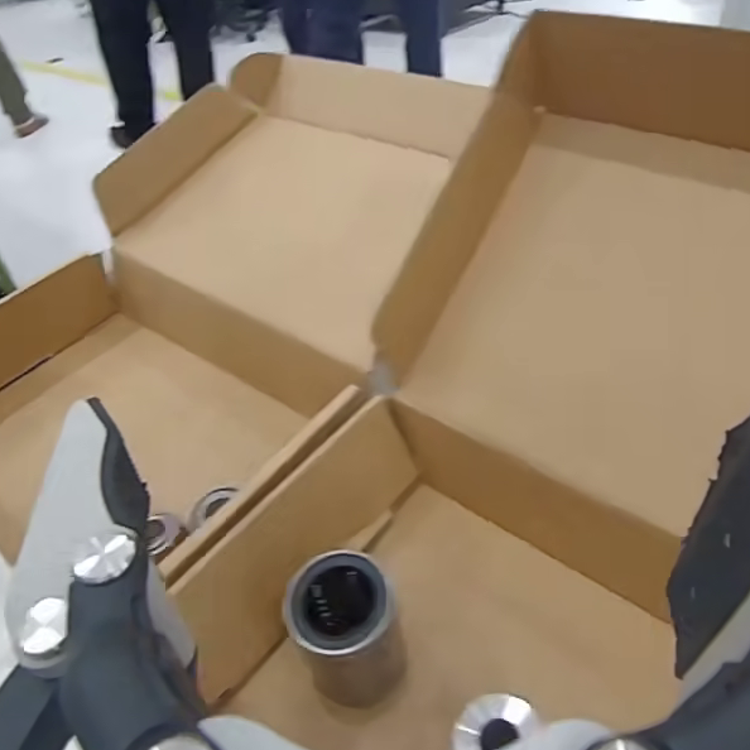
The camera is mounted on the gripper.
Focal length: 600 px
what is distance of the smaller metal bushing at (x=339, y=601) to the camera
29.0 centimetres
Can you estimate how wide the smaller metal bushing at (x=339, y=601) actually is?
4.4 centimetres
